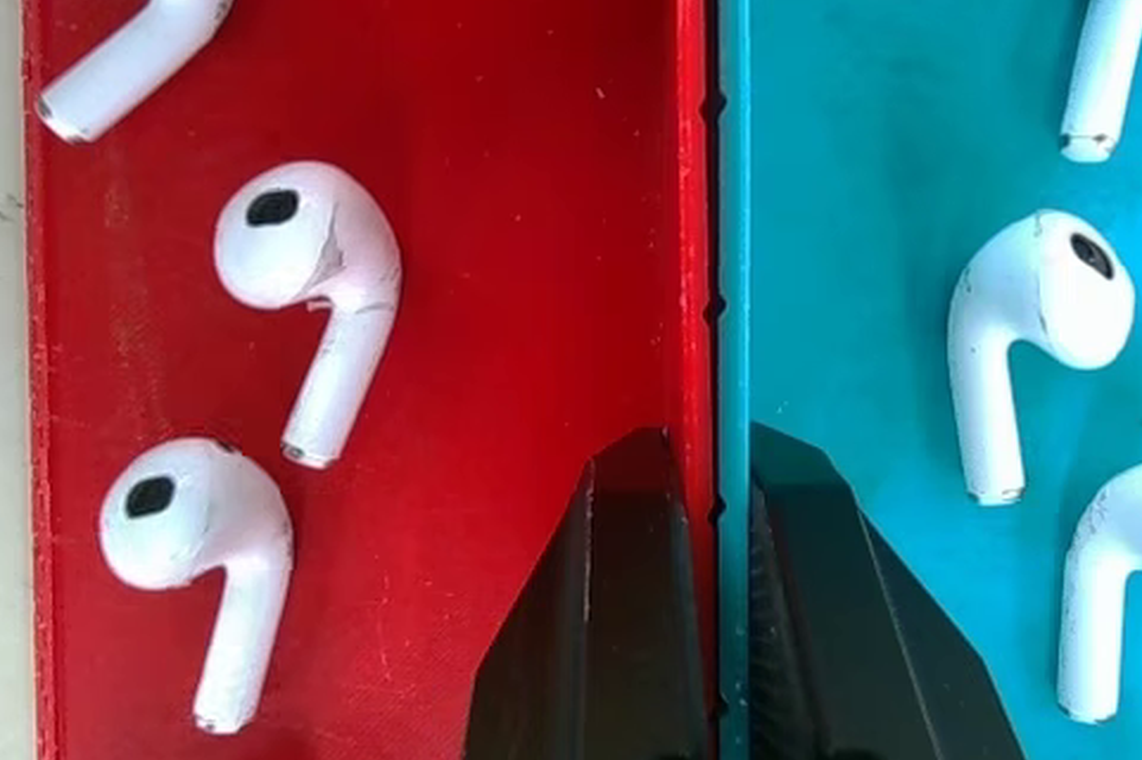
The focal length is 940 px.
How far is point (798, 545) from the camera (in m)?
0.071
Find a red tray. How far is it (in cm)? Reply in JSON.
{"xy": [495, 286], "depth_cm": 12.6}
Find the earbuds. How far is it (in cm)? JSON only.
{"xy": [309, 293], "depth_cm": 11.6}
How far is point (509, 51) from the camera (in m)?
0.125
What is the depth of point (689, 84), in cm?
8.4
